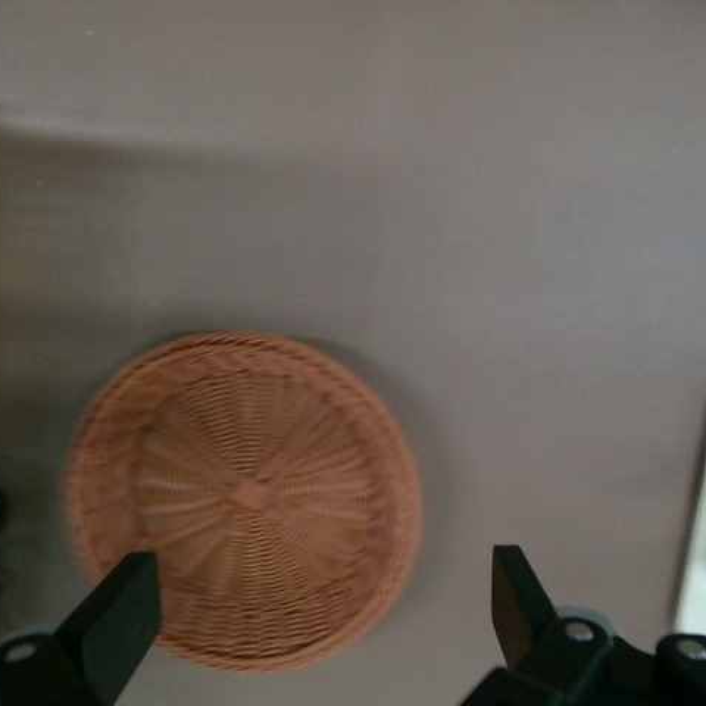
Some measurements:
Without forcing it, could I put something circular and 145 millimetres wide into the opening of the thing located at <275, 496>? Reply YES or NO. YES
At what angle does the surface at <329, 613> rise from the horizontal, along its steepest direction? 45°
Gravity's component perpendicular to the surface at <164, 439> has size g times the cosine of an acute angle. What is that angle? 2°
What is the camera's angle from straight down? 9°
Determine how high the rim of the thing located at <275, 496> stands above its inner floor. 44 millimetres
